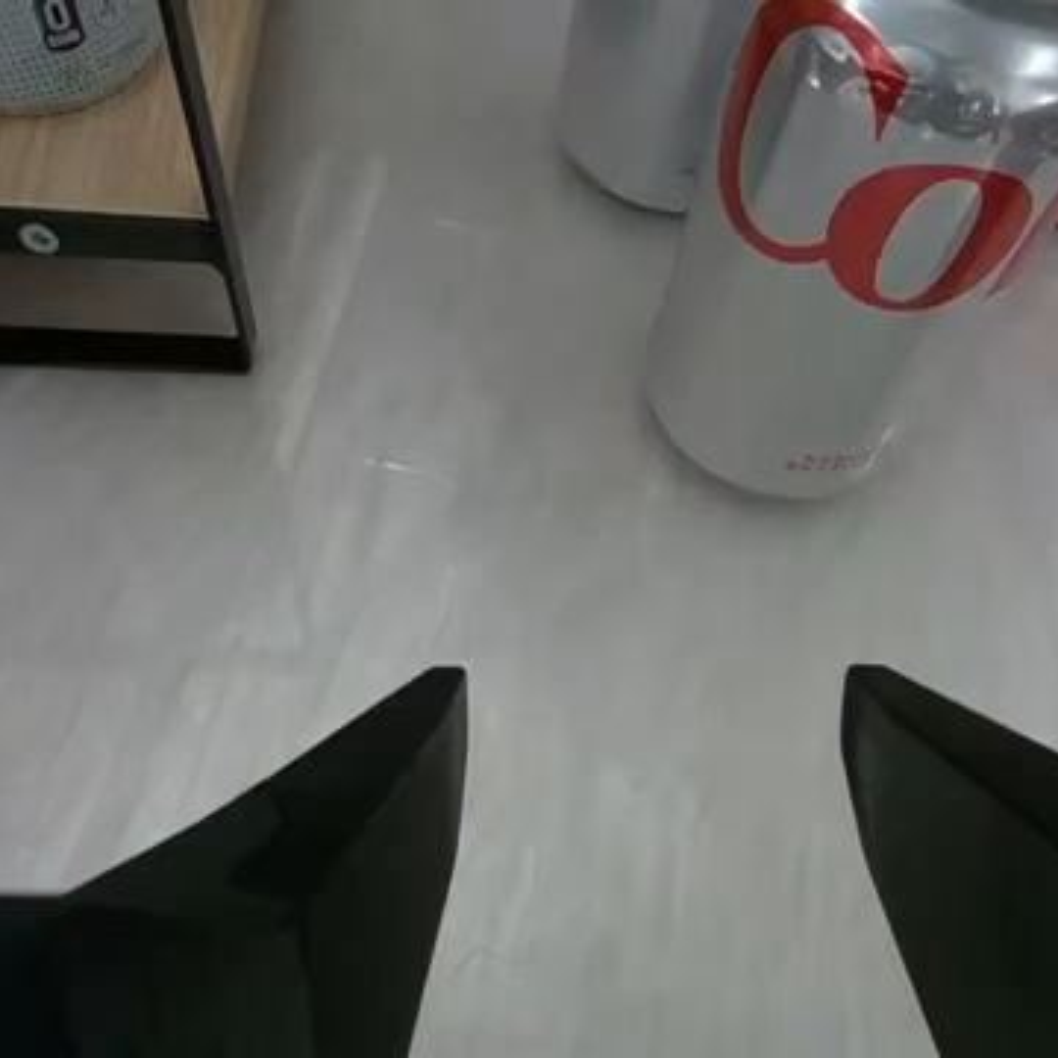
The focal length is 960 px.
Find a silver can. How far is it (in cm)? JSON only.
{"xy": [921, 113], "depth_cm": 13.7}
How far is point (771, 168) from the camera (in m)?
0.15
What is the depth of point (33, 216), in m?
0.19
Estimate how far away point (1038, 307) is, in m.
0.28
